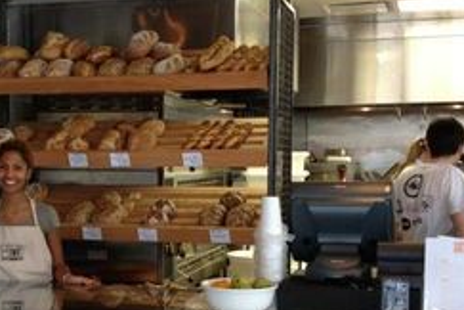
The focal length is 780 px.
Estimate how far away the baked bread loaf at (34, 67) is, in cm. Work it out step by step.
Opposite edges: (19, 69), (46, 68)
Real span ≈ 15.4 cm
Span in pixels = √((46 − 19)² + (69 − 68)²) = 27 px
Distance from the camera = focal length × real span / span in pixels = 780 × 15.4 / 27 = 444.9 cm
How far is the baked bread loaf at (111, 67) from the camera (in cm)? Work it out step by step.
Opposite edges: (98, 67), (126, 66)
Real span ≈ 15.4 cm
Span in pixels = √((126 − 98)² + (67 − 66)²) = 28 px
Distance from the camera = focal length × real span / span in pixels = 780 × 15.4 / 28 = 429.0 cm
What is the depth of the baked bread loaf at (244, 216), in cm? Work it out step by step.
Opposite edges: (226, 216), (258, 216)
Real span ≈ 17.1 cm
Span in pixels = 258 − 226 = 32 px
Distance from the camera = focal length × real span / span in pixels = 780 × 17.1 / 32 = 416.8 cm
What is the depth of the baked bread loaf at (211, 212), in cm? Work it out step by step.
Opposite edges: (199, 214), (226, 214)
Real span ≈ 14.5 cm
Span in pixels = 226 − 199 = 27 px
Distance from the camera = focal length × real span / span in pixels = 780 × 14.5 / 27 = 418.9 cm
